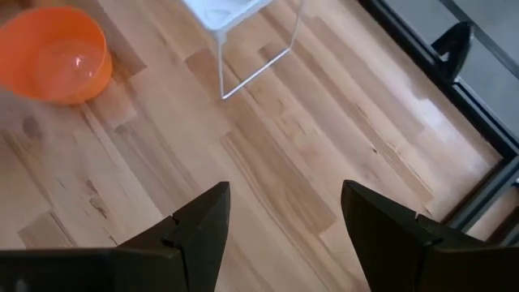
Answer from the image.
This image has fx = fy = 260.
Lining the jaws up with the orange bowl located at (54,55) requires a translation of 28.2 centimeters left and 4.8 centimeters up.
The distance between the lens and the orange bowl located at (54,55) is 33.5 centimeters.
